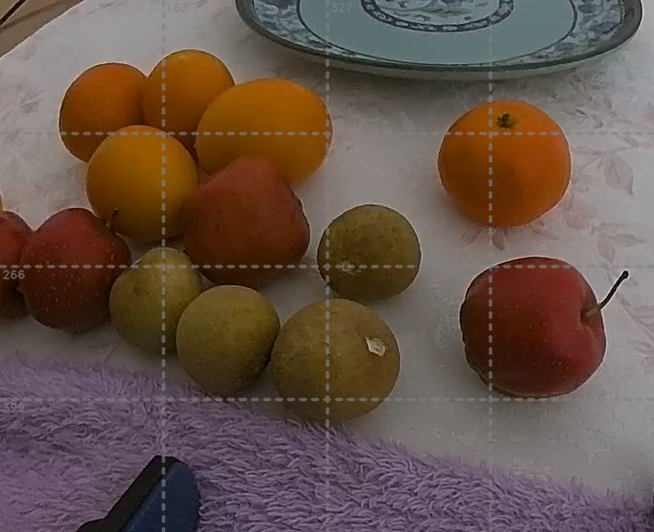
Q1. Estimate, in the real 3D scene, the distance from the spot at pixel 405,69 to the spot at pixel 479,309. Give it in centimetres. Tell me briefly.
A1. roughly 9.3 centimetres

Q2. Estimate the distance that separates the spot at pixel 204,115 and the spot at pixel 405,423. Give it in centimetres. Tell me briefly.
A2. About 10.4 centimetres.

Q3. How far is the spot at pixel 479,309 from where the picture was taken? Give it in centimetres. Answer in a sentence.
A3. That's 10.7 centimetres.

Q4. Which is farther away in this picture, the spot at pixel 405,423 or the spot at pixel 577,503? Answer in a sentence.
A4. The spot at pixel 405,423 lies farther out.

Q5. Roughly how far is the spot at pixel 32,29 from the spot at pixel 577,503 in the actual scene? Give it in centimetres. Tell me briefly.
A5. roughly 37.3 centimetres

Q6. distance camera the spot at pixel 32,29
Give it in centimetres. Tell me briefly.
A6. About 29.2 centimetres from the camera.

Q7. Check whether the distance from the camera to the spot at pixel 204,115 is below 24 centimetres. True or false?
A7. True.

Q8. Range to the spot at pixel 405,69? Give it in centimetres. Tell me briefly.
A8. Roughly 16.6 centimetres from the viewpoint.

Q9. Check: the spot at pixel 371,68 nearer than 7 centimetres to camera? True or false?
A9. False.

